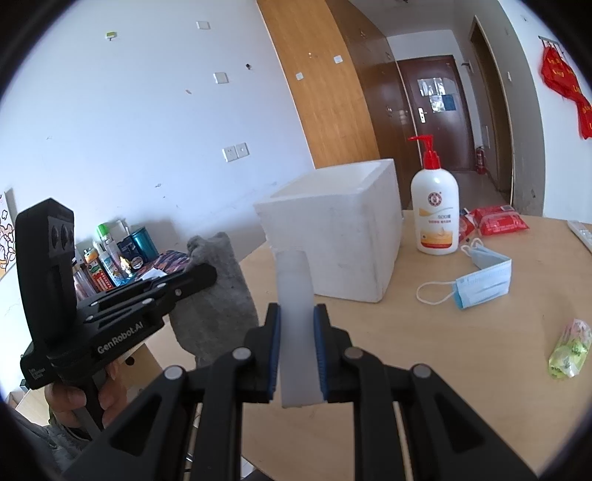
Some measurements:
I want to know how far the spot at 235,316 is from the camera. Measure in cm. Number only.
18.6
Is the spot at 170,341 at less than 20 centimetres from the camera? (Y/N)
N
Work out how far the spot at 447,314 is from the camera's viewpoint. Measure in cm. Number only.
23.4
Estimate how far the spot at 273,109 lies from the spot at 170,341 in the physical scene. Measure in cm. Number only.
162.3
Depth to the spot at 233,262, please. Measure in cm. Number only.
18.8
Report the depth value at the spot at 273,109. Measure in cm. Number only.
142.4
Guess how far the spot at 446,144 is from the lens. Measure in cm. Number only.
288.7
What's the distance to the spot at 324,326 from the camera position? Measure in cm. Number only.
9.7
